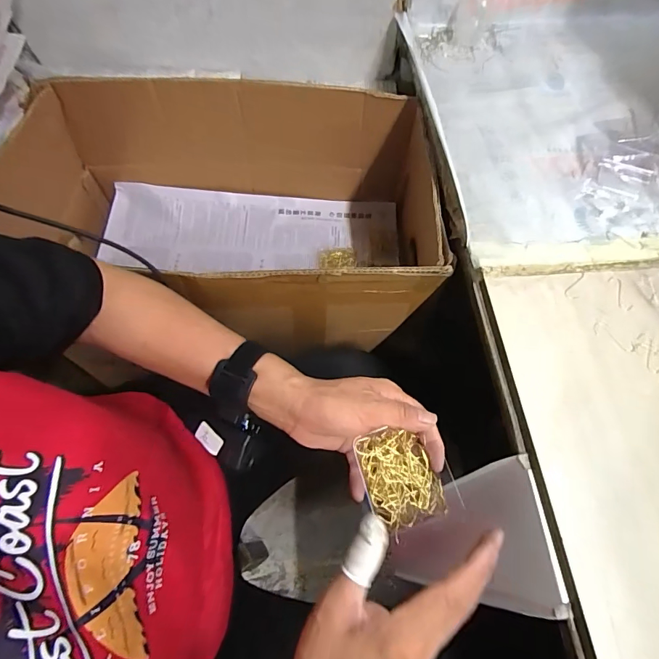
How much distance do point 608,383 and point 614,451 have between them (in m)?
0.064

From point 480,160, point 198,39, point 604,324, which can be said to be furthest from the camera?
point 198,39

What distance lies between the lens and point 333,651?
25.8 cm

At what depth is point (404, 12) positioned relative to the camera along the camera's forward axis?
2.116 feet

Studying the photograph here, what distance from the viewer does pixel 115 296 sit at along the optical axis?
353mm

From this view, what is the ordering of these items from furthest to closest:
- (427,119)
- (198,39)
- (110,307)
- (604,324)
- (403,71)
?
(403,71) → (198,39) → (427,119) → (604,324) → (110,307)

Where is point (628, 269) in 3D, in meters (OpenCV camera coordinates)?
(0.336, -0.068, 0.437)

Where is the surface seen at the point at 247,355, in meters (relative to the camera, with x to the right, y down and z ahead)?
(-0.067, 0.021, 0.351)

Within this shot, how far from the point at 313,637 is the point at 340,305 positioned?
351 mm

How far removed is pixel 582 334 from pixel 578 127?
0.323 metres

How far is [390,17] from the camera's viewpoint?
0.655 metres

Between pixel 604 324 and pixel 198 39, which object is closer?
pixel 604 324

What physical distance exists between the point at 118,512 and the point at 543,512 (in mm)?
327

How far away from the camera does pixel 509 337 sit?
414mm

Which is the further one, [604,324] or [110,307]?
[604,324]

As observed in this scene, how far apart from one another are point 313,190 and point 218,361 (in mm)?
566

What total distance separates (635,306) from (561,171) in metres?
0.198

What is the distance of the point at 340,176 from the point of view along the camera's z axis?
0.786 m

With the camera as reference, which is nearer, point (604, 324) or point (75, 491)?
point (75, 491)

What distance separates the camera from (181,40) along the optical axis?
2.167 ft

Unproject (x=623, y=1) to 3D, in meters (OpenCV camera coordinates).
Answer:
(0.485, -0.541, 0.624)

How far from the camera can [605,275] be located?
434 mm

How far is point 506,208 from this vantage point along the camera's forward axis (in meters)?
0.476
